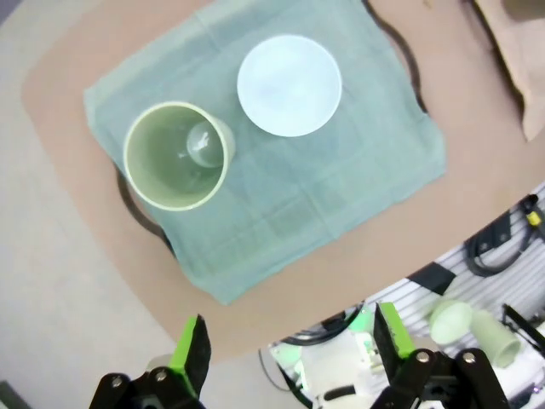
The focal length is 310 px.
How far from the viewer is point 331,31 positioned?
34.8 centimetres

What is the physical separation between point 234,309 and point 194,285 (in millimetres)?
72

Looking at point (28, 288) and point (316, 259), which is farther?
point (28, 288)

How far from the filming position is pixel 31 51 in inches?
40.96

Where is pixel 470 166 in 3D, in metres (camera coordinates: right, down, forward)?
(0.302, -0.066, 0.403)

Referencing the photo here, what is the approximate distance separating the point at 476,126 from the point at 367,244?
249mm

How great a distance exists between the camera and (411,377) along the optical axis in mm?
80

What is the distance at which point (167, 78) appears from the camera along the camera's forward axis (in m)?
0.36

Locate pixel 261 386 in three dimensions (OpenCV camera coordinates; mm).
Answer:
(-69, 1055, 1645)

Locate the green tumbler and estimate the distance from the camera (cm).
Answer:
(177,156), 36.4 cm

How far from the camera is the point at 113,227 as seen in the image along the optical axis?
1.381ft

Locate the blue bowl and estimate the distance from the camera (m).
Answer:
(289,84), 0.320 m

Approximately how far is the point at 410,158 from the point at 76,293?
1.72 metres

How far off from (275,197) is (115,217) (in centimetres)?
23.7

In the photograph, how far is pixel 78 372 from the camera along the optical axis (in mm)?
1634

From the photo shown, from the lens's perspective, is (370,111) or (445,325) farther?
(445,325)

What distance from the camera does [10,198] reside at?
1253mm

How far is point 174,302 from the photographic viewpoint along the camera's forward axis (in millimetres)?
457

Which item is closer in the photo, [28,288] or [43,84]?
[43,84]
